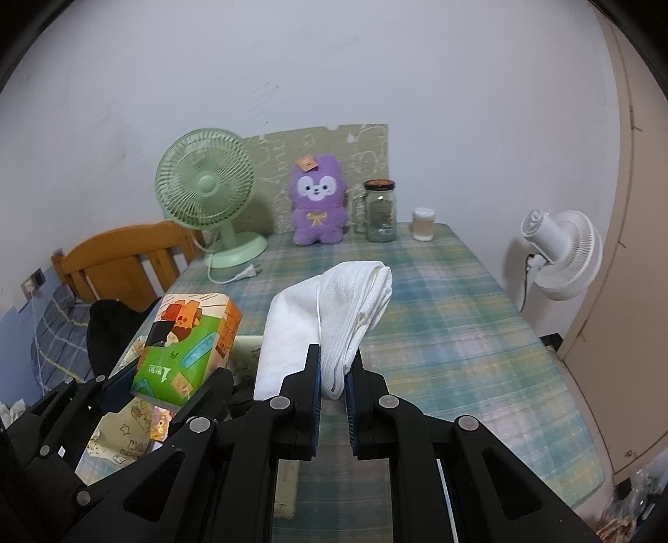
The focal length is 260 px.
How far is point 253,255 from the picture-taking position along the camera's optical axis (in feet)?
1.986

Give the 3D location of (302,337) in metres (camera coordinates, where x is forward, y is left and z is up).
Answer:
(0.139, 0.016, -0.027)

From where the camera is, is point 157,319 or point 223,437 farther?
point 157,319

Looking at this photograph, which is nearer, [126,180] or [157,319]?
[157,319]

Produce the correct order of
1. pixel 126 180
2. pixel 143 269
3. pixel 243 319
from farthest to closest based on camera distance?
pixel 143 269 > pixel 126 180 > pixel 243 319

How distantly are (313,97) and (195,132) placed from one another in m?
0.306

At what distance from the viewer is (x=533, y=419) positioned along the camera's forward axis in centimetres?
20.3

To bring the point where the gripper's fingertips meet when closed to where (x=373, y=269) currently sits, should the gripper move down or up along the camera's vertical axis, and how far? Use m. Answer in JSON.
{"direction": "up", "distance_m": 0.045}

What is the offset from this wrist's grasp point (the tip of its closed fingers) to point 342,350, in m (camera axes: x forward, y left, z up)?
(-0.019, -0.003, 0.009)

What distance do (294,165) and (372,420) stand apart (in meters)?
0.658

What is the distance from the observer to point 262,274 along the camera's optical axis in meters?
0.532

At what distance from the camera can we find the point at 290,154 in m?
0.596

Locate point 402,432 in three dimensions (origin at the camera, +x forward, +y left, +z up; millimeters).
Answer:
(64, -20, -42)

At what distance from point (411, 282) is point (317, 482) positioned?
14.28 inches

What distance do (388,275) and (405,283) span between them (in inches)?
13.79

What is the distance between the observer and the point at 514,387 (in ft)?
0.810

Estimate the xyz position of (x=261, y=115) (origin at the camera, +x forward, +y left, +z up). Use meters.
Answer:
(0.530, 0.180, 0.439)

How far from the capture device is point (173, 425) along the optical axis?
0.267ft

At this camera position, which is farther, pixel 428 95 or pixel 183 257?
pixel 183 257

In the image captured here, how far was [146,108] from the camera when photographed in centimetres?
46.5

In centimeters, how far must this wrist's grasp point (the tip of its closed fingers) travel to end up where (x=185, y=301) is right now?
9.5

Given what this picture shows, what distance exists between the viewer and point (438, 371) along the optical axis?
293 mm

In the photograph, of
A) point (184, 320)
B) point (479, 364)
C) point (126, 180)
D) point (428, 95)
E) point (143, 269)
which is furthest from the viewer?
point (143, 269)

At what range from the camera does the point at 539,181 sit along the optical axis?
0.584m

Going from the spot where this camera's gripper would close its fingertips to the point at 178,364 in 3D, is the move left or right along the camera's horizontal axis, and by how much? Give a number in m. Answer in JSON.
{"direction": "left", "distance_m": 0.082}

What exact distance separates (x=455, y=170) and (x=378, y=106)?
0.273 meters

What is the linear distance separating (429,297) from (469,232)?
432 millimetres
